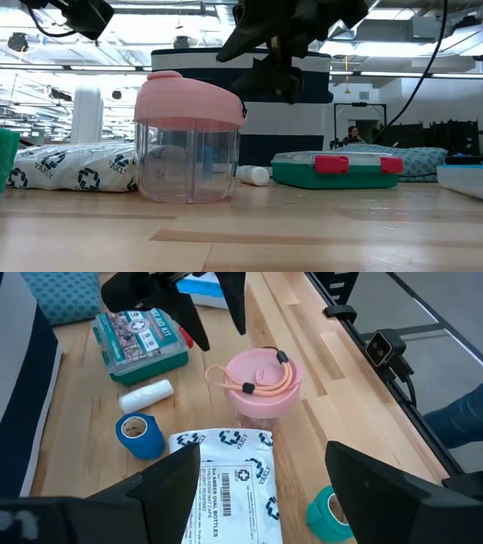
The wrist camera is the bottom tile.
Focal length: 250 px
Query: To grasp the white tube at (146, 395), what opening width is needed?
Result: 2.9 cm.
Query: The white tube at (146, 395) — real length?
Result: 7.4 cm.
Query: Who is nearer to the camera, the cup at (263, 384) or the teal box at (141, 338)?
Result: The cup.
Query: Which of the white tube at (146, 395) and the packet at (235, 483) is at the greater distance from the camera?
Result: The white tube.
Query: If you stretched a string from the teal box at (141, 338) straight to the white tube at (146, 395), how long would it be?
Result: 9.6 cm.
